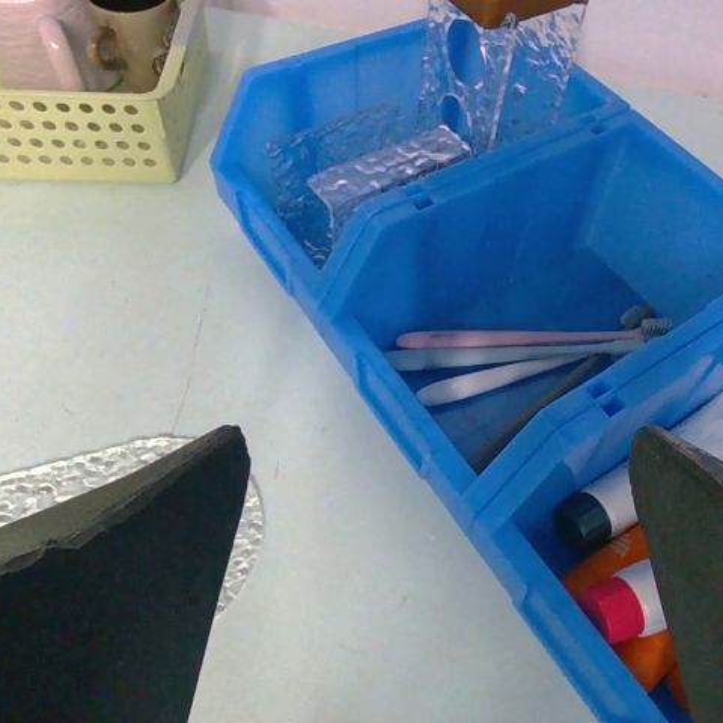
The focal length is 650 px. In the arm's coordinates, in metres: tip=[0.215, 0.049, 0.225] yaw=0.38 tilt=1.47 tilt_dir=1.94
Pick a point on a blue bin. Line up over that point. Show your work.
Blue bin: at (398, 241)
Spot straight below the gripper: (411, 636)
Error right in the image ≈ -0.014 m
Error up in the image ≈ 0.186 m
Image right, in the arm's axes = (cos(yaw), sin(yaw)) = (cos(0.38), sin(0.38)) = (0.929, 0.371)
Image up, in the arm's axes = (-sin(yaw), cos(yaw)) = (-0.371, 0.929)
Move = error right × image right + error up × image up = -0.014 × (0.929, 0.371) + 0.186 × (-0.371, 0.929) = (-0.082, 0.168) m
Target = tip + move = (0.215, 0.049) + (-0.082, 0.168) = (0.133, 0.217) m
Length of the move = √((-0.082)² + 0.168²) = 0.187 m
Lined up before the move (within 0.02 m)? 0.187 ≥ 0.02, so no
